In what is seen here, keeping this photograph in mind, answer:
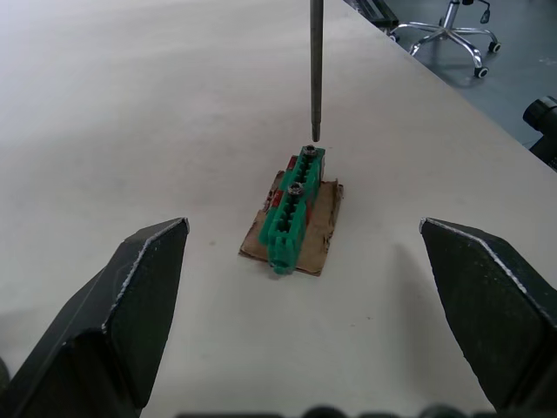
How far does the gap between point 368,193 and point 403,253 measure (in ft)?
0.091

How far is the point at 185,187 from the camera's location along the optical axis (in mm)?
135

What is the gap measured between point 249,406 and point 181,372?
0.019 metres

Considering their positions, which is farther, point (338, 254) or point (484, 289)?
point (338, 254)

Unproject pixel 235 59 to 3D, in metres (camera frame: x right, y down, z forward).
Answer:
(-0.025, -0.091, 0.208)

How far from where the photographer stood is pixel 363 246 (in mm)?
112

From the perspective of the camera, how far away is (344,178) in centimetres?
13.3

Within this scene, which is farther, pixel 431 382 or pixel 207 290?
pixel 207 290

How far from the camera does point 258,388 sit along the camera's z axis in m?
0.085

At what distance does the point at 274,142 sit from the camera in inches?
5.93

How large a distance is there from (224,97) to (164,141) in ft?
0.140

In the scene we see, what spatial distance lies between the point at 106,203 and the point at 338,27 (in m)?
0.193

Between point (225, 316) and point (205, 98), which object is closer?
point (225, 316)

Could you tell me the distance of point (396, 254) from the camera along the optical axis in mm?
109

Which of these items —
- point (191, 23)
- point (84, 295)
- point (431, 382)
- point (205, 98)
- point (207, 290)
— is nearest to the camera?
point (84, 295)

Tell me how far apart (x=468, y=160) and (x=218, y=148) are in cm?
10.3

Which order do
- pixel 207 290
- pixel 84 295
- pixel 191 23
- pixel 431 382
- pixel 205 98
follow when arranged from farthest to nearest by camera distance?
pixel 191 23
pixel 205 98
pixel 207 290
pixel 431 382
pixel 84 295

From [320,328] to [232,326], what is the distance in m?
0.024

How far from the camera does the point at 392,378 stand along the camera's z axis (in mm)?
84

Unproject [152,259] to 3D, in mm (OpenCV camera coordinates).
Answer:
(-27, 11, 73)

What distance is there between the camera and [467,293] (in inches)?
2.99

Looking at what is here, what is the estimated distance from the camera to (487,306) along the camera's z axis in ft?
0.225

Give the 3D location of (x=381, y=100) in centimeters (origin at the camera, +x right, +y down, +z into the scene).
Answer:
(5.2, -5.4, 16.9)
